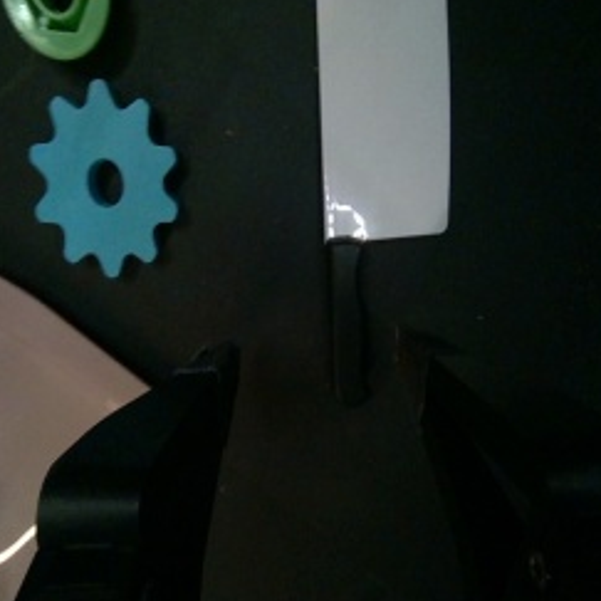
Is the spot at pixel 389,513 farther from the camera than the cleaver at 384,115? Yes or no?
Yes
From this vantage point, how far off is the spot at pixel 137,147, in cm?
~15.6 centimetres
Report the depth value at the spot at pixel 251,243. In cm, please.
~17.1 centimetres
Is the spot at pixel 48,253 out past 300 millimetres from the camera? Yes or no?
No
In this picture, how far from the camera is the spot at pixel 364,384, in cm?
~18.2 centimetres
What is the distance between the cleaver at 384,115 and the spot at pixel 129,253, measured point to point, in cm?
~11.7 centimetres
